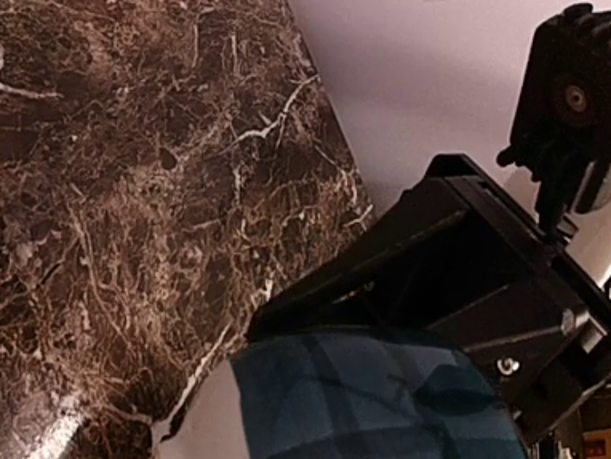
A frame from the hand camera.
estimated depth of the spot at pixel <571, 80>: 124 mm
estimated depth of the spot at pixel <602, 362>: 152 mm
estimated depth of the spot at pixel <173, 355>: 333 mm
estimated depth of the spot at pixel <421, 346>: 103 mm
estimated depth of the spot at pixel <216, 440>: 92 mm
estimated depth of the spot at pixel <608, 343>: 151 mm
